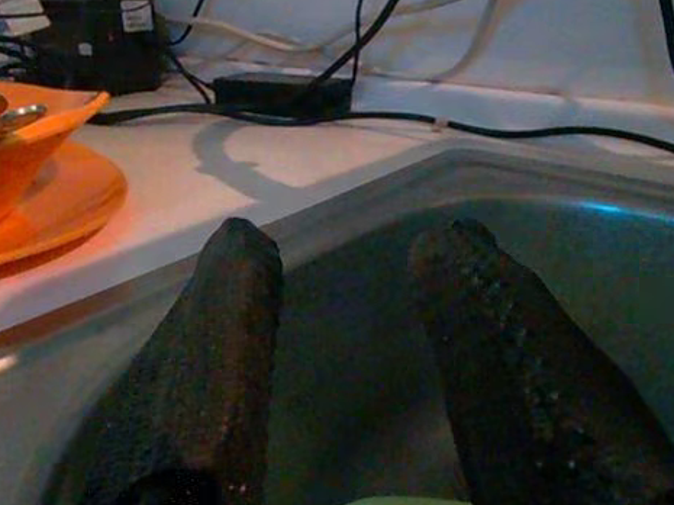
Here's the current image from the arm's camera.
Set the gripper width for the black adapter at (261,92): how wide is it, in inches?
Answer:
~1.6 in
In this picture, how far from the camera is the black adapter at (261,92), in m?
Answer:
~0.534 m
